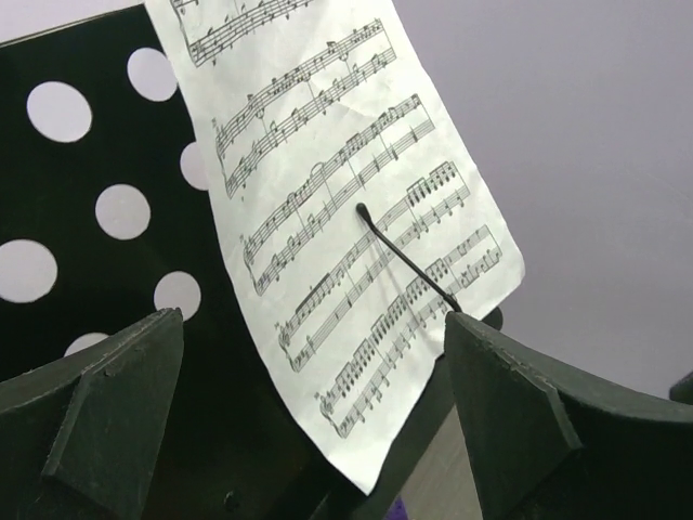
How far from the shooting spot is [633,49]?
523 millimetres

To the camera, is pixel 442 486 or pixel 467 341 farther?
pixel 442 486

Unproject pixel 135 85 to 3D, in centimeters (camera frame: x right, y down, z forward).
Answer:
(-8.3, -6.9, 18.0)

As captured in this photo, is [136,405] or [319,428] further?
[319,428]

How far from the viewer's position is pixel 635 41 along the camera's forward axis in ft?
1.70

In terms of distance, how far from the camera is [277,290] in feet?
0.75

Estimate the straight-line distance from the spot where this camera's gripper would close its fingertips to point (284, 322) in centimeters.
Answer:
8.6

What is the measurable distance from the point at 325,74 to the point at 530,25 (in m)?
0.43

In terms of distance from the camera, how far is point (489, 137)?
679 mm

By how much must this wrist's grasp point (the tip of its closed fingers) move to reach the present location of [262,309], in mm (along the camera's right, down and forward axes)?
(-29, 5, 71)

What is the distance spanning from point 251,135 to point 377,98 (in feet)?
0.34

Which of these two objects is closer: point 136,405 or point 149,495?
point 136,405

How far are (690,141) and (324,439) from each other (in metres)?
0.54

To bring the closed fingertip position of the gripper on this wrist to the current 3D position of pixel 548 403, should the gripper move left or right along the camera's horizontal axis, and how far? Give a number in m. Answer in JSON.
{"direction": "right", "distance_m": 0.046}

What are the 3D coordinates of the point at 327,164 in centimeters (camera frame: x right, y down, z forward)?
(-1.1, -5.3, 25.9)

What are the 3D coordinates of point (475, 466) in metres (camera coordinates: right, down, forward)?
(0.033, 0.053, 0.122)

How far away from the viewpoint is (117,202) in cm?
17.5

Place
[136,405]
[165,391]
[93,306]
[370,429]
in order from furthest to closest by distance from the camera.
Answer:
[370,429] → [93,306] → [165,391] → [136,405]

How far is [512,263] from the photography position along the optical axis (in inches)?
13.58

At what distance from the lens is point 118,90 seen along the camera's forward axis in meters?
0.17

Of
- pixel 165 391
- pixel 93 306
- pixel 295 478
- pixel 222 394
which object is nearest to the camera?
pixel 165 391

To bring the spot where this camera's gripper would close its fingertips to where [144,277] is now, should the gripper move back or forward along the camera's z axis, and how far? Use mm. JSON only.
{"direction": "forward", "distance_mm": 34}

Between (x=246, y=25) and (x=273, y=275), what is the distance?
0.391 ft

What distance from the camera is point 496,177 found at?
0.71 meters

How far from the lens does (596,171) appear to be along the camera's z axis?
0.62 metres

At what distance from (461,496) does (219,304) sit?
626 mm

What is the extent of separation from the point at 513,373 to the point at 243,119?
169 mm
